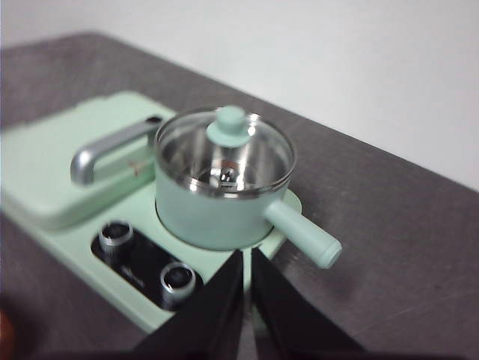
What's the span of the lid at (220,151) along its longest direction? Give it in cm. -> 15.5 centimeters
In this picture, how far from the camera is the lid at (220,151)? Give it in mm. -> 377 millimeters
